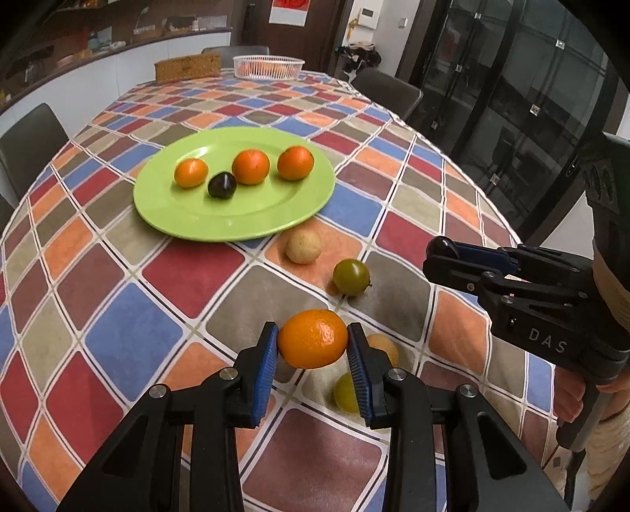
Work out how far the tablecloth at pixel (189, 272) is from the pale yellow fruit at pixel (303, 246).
9.1 centimeters

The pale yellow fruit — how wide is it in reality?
2.9 centimeters

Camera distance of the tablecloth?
17.1 centimeters

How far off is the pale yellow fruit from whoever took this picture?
18.1 centimeters

